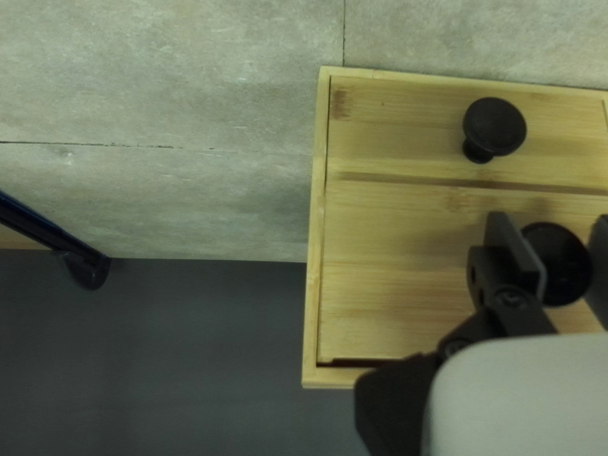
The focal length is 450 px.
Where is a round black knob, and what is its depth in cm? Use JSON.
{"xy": [564, 263], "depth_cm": 15.4}
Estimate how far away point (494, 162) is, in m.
0.225
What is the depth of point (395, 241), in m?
0.180
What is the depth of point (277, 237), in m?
0.529
